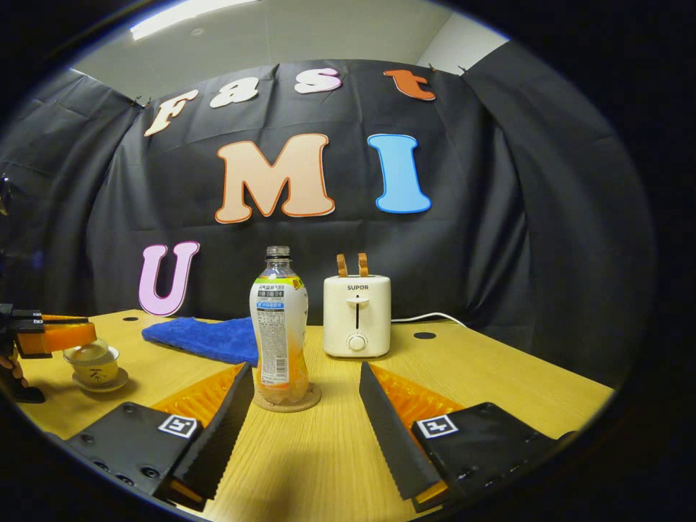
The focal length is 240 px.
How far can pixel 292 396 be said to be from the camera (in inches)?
9.08

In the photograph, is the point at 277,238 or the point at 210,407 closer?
the point at 210,407

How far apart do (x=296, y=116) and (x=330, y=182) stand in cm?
37.5

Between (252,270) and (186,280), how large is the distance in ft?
0.93

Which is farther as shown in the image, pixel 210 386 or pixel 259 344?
pixel 259 344

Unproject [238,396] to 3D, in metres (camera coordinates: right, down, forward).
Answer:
(-0.054, 0.081, 0.092)

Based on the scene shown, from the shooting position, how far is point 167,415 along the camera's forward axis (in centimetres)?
5.0

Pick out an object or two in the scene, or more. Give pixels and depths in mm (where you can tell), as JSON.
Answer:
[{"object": "round coaster", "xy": [311, 397], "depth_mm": 252}, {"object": "blue cloth", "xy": [202, 337], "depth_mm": 393}, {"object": "water bottle", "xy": [279, 326]}, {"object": "teacup", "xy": [93, 362]}, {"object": "white toaster", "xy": [357, 315], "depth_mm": 404}, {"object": "wooden tabletop", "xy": [499, 384]}]

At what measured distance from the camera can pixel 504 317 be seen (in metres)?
0.77

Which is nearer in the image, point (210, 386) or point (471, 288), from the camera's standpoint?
point (210, 386)

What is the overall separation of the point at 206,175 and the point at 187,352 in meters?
0.76

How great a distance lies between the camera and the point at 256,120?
0.74 metres

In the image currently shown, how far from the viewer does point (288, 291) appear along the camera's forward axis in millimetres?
224

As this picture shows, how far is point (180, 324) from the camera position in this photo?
43.3cm

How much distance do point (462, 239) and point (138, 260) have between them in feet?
4.52

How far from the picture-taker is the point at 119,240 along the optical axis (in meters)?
0.74

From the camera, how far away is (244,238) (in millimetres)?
746

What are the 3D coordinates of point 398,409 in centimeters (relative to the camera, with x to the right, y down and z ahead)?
(2.7, 7.9, 8.9)
